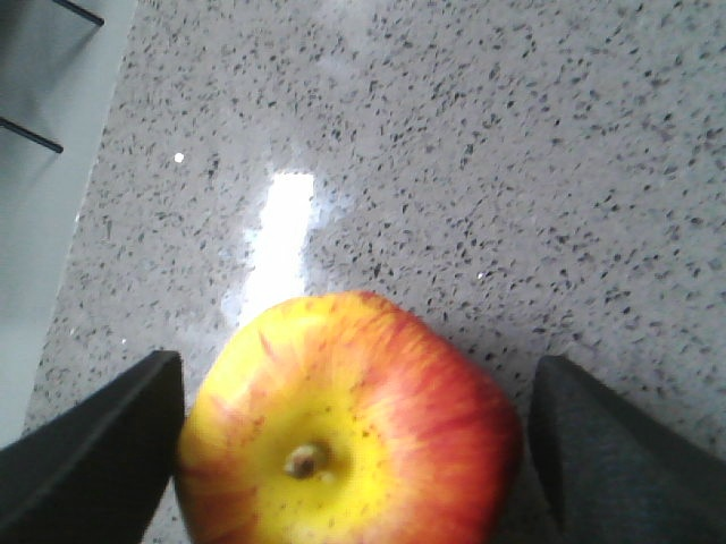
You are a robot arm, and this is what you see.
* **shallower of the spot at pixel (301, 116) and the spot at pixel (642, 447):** the spot at pixel (642, 447)
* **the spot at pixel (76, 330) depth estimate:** 0.195 meters
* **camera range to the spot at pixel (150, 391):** 0.098 meters
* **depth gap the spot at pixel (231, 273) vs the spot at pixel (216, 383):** 0.078 meters
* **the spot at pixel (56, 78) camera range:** 1.455 meters
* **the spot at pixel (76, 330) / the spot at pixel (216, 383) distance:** 0.115 meters
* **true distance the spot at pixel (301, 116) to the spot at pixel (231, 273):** 0.058 meters
